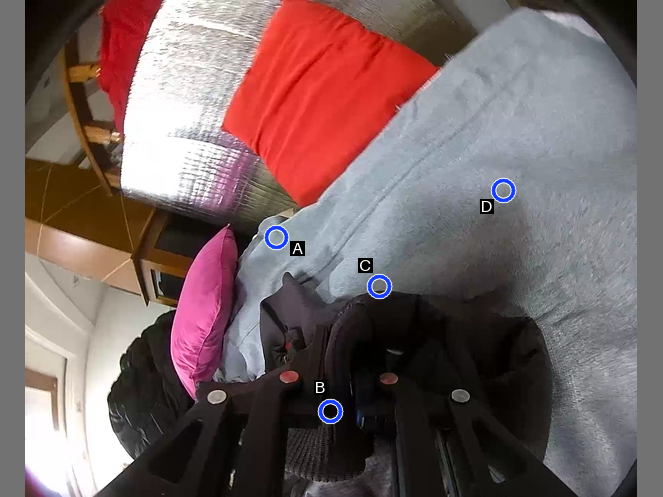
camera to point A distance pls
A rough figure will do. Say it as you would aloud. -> Thirty-eight centimetres
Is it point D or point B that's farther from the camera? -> Point D
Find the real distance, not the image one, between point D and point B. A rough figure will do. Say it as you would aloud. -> Seventeen centimetres
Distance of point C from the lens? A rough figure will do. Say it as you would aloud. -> Twenty-one centimetres
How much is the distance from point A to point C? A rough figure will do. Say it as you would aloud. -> Twenty-three centimetres
